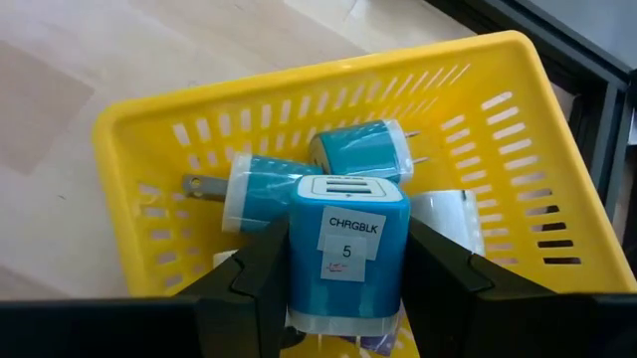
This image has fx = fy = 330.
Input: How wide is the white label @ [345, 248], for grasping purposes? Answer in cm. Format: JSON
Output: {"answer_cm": 1.2}
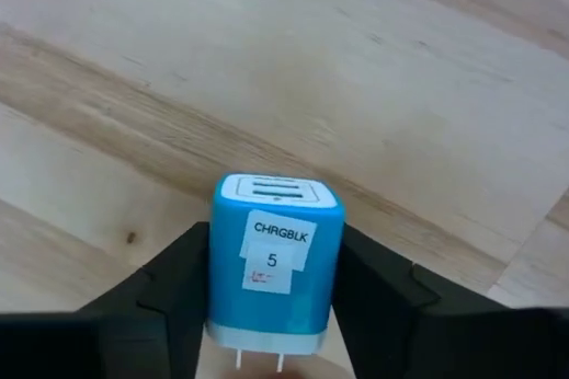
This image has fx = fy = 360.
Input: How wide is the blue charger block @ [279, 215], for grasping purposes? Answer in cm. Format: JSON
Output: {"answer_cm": 3.1}
